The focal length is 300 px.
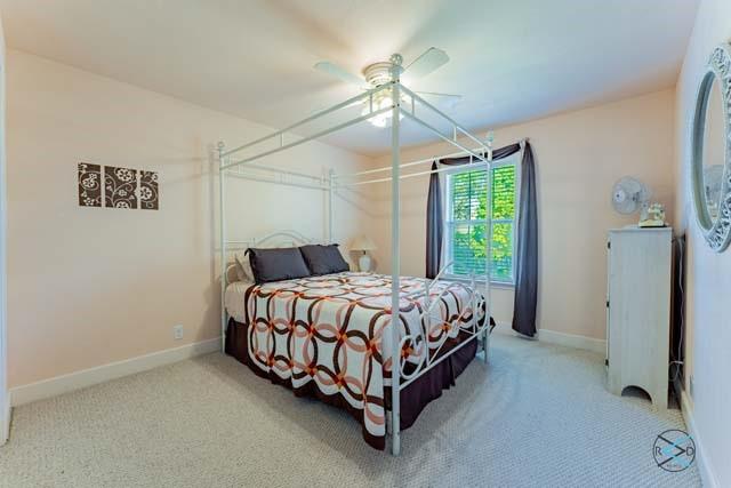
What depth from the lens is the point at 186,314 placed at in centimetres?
288

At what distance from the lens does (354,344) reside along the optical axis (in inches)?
70.5

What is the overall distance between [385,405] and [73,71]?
3.22 m

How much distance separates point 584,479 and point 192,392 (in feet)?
8.07

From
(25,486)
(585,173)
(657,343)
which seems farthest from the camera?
(585,173)

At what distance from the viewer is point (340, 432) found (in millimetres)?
1790

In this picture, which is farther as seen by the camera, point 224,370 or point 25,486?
point 224,370

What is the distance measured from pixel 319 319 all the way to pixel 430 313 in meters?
0.74

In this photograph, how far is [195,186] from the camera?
2932 millimetres

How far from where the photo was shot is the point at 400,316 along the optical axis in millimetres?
1802

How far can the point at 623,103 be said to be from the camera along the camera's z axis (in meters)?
2.83

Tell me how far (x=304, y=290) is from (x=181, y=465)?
1268 millimetres

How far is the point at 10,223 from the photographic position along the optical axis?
6.72ft

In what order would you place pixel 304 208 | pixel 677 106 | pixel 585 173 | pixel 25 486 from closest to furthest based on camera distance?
pixel 25 486 → pixel 677 106 → pixel 585 173 → pixel 304 208

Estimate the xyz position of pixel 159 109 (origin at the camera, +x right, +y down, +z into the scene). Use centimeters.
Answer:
(-182, -119, 268)

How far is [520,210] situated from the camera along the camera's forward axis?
335 cm

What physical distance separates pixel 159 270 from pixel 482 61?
10.3ft

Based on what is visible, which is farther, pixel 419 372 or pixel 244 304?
pixel 244 304

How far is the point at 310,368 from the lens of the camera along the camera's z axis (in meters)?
2.05

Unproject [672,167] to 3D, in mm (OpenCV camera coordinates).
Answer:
(2668, -666, 2635)

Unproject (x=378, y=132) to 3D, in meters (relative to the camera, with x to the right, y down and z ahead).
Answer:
(0.16, -1.33, 3.61)

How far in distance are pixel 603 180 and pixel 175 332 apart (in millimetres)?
4325
